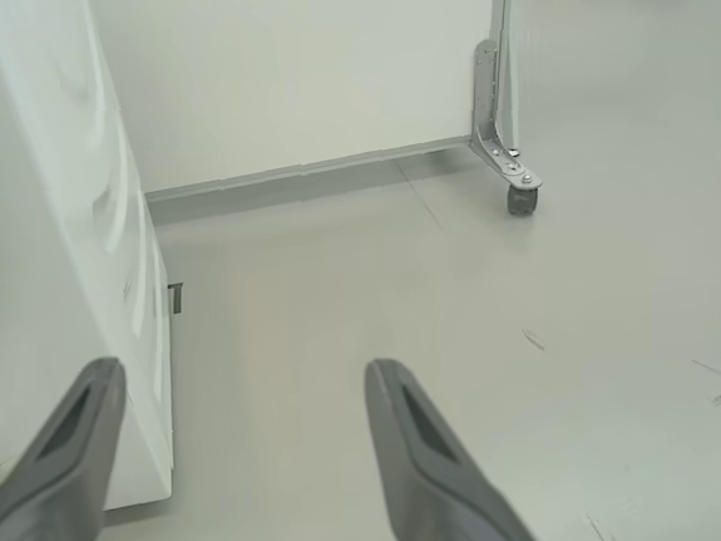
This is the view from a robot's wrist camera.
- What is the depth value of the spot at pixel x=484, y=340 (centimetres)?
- roughly 76.6cm
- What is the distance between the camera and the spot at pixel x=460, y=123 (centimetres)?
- roughly 105.8cm
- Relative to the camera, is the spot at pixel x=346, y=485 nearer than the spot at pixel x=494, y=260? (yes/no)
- yes
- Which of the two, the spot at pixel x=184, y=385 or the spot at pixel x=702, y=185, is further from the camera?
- the spot at pixel x=702, y=185
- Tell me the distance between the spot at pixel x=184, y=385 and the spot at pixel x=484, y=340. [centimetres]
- roughly 35.4cm
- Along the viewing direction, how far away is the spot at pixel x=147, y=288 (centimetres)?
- roughly 61.8cm
